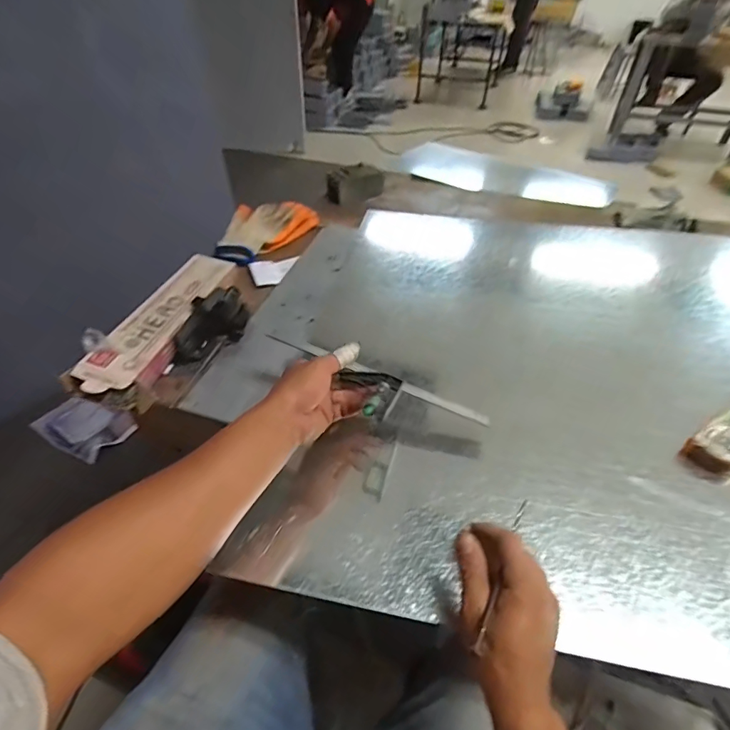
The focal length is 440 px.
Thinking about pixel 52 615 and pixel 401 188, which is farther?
pixel 401 188

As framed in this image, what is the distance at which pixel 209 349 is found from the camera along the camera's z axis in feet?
2.271

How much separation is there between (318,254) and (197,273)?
24.0 cm

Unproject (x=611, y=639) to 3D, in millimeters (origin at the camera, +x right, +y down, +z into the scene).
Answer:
(222, 247, 393)

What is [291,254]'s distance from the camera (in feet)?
2.931

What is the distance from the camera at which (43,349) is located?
1.277 meters

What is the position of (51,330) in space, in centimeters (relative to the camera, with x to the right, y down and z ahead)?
(-89.7, -9.9, 125.1)

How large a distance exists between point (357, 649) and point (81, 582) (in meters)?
0.795

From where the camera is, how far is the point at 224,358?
67.1cm

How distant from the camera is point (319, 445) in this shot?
0.626m

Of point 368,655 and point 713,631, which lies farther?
point 368,655

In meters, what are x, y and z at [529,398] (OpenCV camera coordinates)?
(0.241, 0.049, 0.642)

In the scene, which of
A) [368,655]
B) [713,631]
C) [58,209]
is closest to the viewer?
[713,631]

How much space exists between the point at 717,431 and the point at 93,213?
1.384 metres

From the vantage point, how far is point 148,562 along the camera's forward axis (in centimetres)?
32.7

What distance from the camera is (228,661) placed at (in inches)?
19.44

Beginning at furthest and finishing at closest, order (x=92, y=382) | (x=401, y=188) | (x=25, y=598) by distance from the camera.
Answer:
(x=401, y=188)
(x=92, y=382)
(x=25, y=598)

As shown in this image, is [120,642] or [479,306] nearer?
[120,642]

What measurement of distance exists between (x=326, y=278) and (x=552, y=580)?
60.9 centimetres

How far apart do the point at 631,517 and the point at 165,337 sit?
0.658m

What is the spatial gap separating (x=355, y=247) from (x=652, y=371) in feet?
1.870

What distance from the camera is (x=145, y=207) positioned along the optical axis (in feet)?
4.590

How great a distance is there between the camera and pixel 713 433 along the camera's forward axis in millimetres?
515
